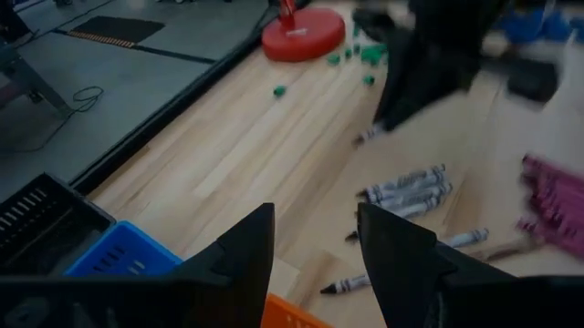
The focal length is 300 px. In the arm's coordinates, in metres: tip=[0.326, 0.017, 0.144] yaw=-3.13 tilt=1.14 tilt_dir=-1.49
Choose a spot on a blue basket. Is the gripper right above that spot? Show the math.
Blue basket: at (126, 254)
Where the gripper would land: below the image
Error right in the image: about -0.182 m
Error up in the image: about 0.067 m
Image right, in the arm's axes = (cos(yaw), sin(yaw)) = (cos(-3.13), sin(-3.13)) = (-1.000, -0.012)
Image up, in the arm's axes = (-sin(yaw), cos(yaw)) = (0.012, -1.000)
Move = error right * image right + error up * image up = -0.182 * (-1.000, -0.012) + 0.067 * (0.012, -1.000) = (0.183, -0.065) m
Target = tip + move = (0.326, 0.017) + (0.183, -0.065) = (0.509, -0.048) m
Distance to move = sqrt(0.183^2 + (-0.065)^2) = 0.194 m
Lined up (within 0.02 m)? 0.194 >= 0.02, so no
